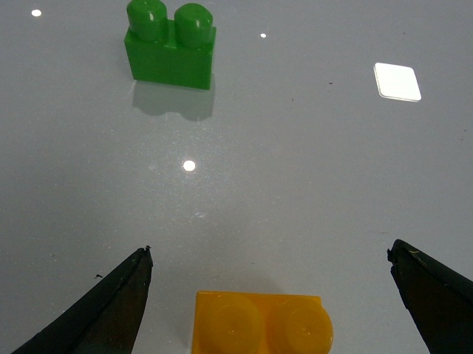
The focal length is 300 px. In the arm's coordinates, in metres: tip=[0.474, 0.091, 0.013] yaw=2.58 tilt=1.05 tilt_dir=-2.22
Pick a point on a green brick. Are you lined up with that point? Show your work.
Green brick: pixel (171, 46)
Where the gripper would land if lowered vertically: (226, 287)
Offset right in the image ≈ -0.049 m
Offset up in the image ≈ 0.152 m
Image right, in the arm's axes = (cos(yaw), sin(yaw)) = (cos(2.58), sin(2.58)) = (-0.846, 0.533)
Image up, in the arm's axes = (-sin(yaw), cos(yaw)) = (-0.533, -0.846)
Move = offset right × image right + offset up × image up = -0.049 × (-0.846, 0.533) + 0.152 × (-0.533, -0.846) = (-0.040, -0.155) m
New position = tip + move = (0.474, 0.091) + (-0.040, -0.155) = (0.434, -0.064) m
Length of the move = √((-0.040)² + (-0.155)²) = 0.160 m
Lined up (within 0.02 m)? 0.160 ≥ 0.02, so no
